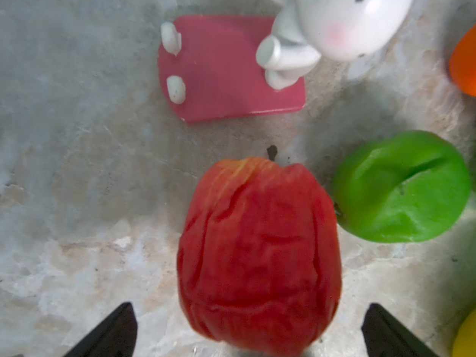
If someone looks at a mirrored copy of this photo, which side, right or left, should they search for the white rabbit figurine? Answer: Left
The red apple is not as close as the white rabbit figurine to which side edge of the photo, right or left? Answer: Right
